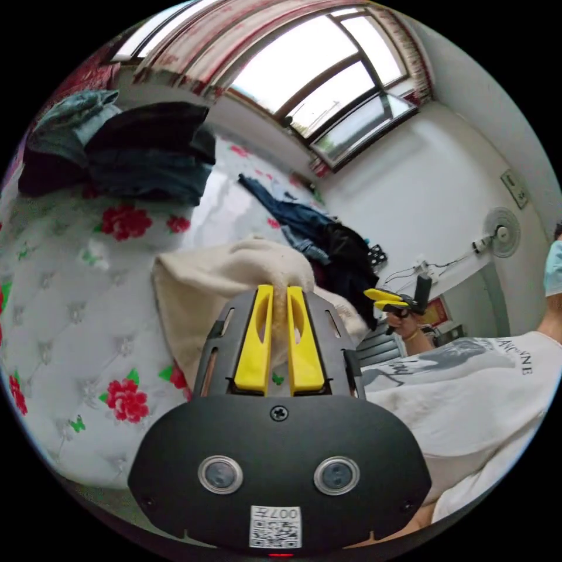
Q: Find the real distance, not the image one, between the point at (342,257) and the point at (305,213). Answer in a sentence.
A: As the crow flies, the point at (342,257) to the point at (305,213) is 31.9 centimetres.
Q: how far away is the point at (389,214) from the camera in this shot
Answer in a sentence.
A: The point at (389,214) sits 157.7 centimetres from the camera.
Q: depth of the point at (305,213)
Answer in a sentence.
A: The estimated depth of the point at (305,213) from the camera is 84.5 centimetres.
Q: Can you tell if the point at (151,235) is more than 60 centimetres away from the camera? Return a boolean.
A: false
